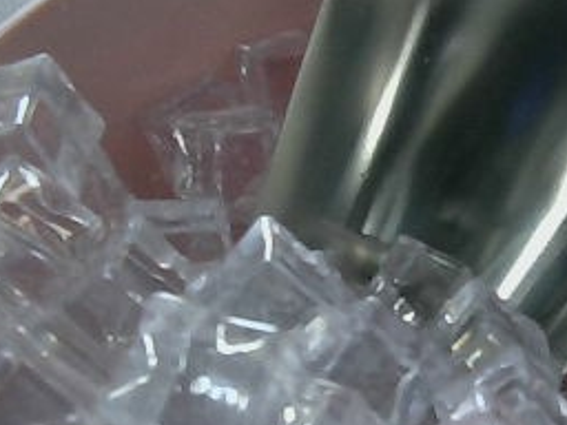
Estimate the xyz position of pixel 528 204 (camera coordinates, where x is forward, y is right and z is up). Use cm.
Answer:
(19.9, 4.8, 0.2)

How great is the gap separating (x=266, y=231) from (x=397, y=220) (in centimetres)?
2.7

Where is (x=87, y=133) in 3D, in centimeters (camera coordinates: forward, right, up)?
(22.5, -4.0, 1.6)

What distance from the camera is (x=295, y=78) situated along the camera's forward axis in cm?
25.5

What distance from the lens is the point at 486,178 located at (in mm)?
203

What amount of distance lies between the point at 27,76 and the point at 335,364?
93 mm

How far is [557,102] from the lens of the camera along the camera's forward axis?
0.198 meters

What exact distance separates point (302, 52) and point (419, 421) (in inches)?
4.79

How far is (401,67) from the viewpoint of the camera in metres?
0.212

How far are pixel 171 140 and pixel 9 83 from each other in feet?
0.141

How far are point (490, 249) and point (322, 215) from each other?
38 millimetres

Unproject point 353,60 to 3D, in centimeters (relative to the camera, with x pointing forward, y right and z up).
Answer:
(22.0, 1.5, 3.2)

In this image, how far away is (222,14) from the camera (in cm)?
26.0

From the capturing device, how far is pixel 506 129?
0.662ft

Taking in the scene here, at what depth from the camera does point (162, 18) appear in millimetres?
253

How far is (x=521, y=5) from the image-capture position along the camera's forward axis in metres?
0.200

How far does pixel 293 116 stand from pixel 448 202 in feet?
0.148

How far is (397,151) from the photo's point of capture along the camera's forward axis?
0.693 feet
